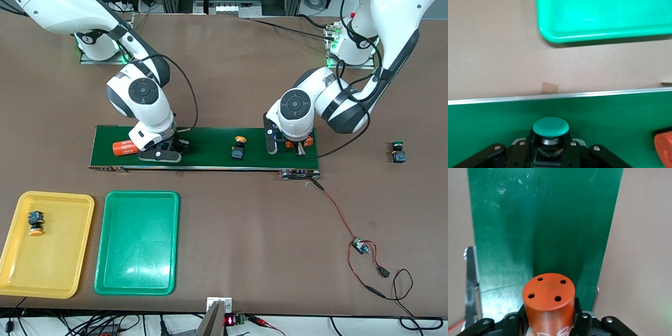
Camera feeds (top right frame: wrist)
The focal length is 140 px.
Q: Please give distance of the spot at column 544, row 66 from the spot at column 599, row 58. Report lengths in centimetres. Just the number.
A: 9.2
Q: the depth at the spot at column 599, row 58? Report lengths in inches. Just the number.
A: 8.8
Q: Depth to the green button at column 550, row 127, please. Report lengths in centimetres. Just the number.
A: 14.2
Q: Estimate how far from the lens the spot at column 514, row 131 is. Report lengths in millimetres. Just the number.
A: 166
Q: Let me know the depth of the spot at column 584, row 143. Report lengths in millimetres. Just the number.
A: 153
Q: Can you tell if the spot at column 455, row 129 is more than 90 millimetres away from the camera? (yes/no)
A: yes
